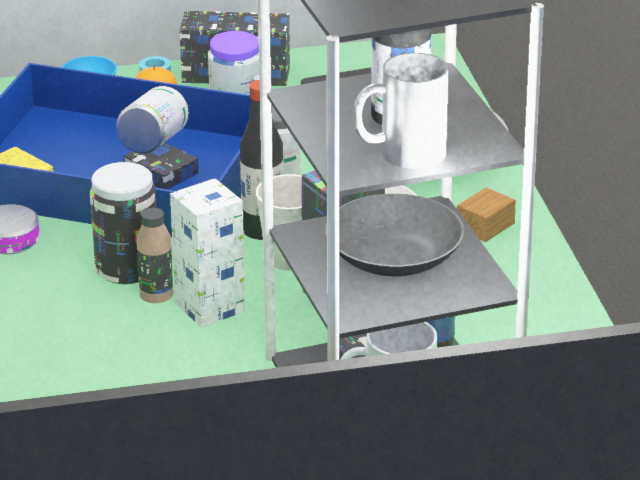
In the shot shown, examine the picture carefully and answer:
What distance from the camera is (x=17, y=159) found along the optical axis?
3.415 m

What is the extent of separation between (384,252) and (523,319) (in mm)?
197

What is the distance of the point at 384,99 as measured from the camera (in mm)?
2648

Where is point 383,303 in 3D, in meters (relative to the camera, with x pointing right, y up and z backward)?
(0.076, -0.076, -2.782)

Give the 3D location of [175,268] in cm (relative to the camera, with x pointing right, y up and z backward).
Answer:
(-19.2, -3.8, -311.0)

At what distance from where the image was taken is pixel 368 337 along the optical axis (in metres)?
2.888

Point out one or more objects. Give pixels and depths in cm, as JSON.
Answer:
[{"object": "can", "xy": [152, 119], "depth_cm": 337.2}, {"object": "jar", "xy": [119, 218], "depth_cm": 312.6}]

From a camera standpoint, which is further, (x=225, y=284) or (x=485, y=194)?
(x=485, y=194)

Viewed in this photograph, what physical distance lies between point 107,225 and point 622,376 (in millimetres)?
783

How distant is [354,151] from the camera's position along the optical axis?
2701 millimetres

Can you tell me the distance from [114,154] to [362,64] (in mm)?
474

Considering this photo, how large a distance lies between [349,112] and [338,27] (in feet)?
0.827

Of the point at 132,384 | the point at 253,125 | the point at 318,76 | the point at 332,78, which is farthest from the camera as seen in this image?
the point at 318,76

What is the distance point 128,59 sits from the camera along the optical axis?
12.797 feet

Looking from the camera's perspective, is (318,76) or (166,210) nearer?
(166,210)

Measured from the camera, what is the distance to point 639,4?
17.841ft

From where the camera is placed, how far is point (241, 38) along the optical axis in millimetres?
3594

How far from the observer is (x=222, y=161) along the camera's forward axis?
3465 mm
